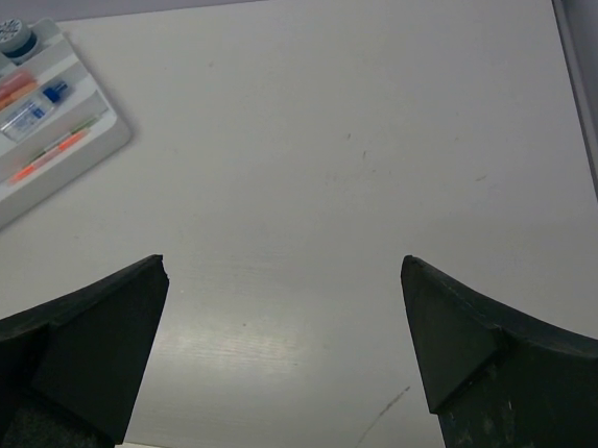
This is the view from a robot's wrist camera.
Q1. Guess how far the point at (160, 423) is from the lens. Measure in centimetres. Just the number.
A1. 45.2

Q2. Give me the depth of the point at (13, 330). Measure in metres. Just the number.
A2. 0.081

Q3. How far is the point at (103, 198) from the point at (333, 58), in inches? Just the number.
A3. 15.8

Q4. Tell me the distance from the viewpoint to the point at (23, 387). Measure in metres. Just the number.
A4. 0.074

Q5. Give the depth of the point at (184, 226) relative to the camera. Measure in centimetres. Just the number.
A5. 54.9

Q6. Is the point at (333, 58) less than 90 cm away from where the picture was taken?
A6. yes

